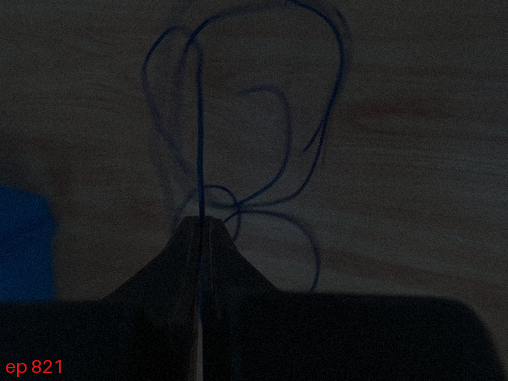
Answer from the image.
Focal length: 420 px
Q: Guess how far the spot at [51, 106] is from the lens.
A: ~31.1 cm
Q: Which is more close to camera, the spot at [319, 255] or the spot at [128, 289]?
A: The spot at [128, 289]
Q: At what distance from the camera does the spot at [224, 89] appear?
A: ~26.4 cm
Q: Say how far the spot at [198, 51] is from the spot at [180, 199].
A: ~10.5 cm
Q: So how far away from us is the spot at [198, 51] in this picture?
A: ~26.1 cm
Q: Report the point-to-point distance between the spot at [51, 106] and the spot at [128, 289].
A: ~28.1 cm
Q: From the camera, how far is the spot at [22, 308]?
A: ~3.2 cm
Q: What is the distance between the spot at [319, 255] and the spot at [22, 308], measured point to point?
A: ~25.7 cm
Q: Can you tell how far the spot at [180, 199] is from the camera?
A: ~30.0 cm
